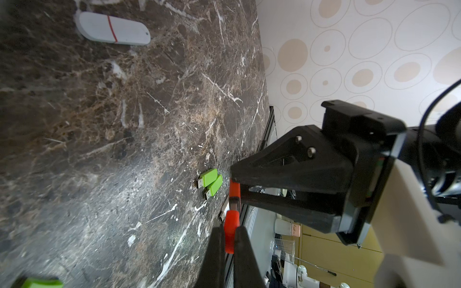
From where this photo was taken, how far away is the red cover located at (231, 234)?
About 89 millimeters

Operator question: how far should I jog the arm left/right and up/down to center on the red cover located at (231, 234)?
Right: 1 millimeter, up: 7 millimeters

